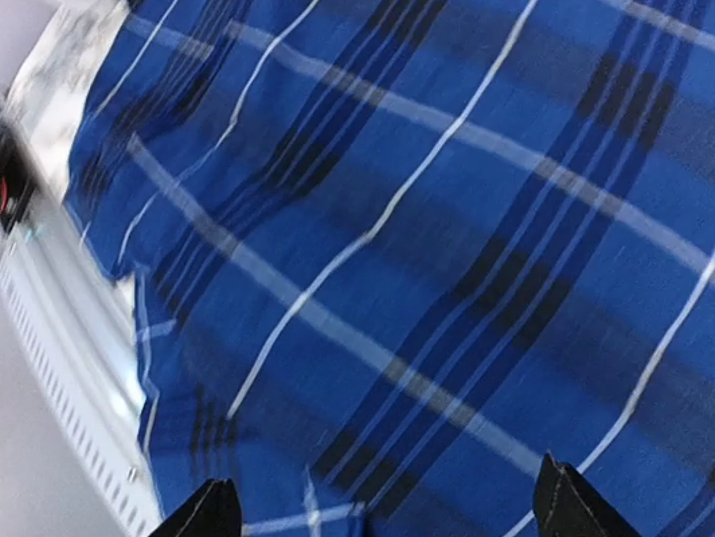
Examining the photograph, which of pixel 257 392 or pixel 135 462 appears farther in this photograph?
pixel 135 462

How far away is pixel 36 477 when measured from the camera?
315 millimetres

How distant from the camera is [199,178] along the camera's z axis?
0.25 meters

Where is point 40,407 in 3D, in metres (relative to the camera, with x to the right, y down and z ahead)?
(-0.271, 0.117, 0.320)

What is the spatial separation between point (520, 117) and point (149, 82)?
25.6 centimetres

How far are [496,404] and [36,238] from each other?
1.337 feet

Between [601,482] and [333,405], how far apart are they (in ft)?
0.37

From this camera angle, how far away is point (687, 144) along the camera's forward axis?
15.7cm

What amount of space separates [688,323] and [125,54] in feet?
1.31

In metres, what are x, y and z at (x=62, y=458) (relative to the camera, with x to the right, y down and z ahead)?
(-0.237, 0.151, 0.298)

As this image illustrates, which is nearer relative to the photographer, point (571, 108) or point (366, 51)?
point (571, 108)

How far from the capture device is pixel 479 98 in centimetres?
19.9

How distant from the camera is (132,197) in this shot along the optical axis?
0.26 metres

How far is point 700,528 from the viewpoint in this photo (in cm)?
12.6

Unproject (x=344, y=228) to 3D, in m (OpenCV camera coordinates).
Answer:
(-0.006, -0.018, 0.204)

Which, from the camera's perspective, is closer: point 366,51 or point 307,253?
point 307,253

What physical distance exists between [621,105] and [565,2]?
0.215 feet

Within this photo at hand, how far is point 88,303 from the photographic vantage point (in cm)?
30.4

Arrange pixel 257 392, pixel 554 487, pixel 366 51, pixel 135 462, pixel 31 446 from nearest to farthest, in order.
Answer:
pixel 554 487 < pixel 257 392 < pixel 366 51 < pixel 135 462 < pixel 31 446

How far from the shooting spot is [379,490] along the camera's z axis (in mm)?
179

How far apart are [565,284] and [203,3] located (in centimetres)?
30.1

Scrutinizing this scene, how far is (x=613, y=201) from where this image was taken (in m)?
0.17

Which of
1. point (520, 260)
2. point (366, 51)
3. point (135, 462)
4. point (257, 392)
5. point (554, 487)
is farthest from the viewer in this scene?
point (135, 462)
